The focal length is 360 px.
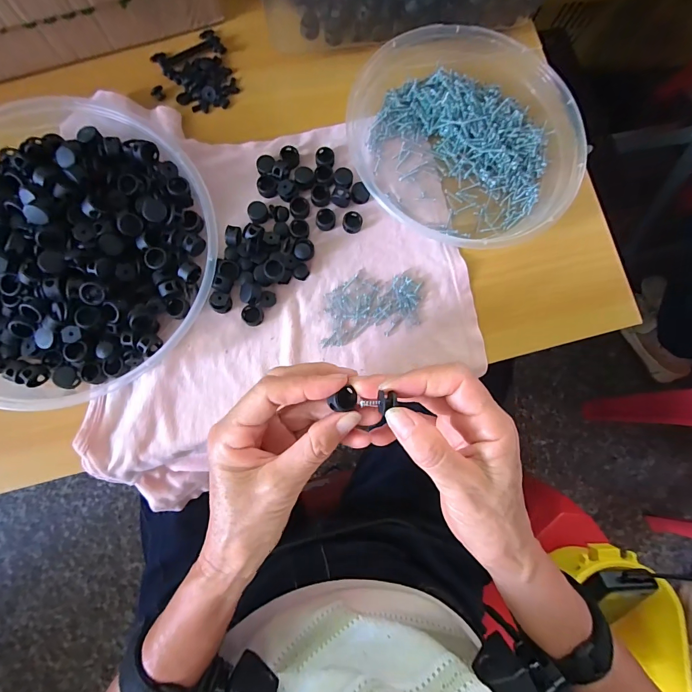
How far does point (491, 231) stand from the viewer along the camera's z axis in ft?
1.086

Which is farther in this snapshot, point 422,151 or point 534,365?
point 534,365

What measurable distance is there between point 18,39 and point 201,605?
448 millimetres

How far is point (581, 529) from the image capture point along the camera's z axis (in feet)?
1.883

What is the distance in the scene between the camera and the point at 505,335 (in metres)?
0.324

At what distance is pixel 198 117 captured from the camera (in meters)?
0.327

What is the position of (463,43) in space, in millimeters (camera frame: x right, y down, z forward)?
(107, -274, 327)

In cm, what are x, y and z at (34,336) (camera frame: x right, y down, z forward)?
(-23.7, -0.7, 27.6)

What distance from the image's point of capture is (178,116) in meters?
0.324

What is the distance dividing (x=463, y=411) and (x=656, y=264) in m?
0.987

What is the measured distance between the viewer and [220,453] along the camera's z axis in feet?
0.689

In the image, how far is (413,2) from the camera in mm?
311

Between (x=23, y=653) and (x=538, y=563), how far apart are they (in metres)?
0.984

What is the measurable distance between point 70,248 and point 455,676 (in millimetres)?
395

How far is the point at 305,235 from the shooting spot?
317 millimetres

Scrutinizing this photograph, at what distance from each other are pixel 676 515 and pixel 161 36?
129.2cm

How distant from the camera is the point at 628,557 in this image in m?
0.477

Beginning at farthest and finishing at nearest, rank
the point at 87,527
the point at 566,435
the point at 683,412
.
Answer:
the point at 566,435, the point at 87,527, the point at 683,412

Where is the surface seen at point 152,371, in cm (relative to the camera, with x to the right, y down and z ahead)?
(-15.7, 2.1, 29.5)

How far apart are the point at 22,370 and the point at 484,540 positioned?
338 millimetres

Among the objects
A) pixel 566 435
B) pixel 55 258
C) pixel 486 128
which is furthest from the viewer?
pixel 566 435

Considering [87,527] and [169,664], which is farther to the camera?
[87,527]
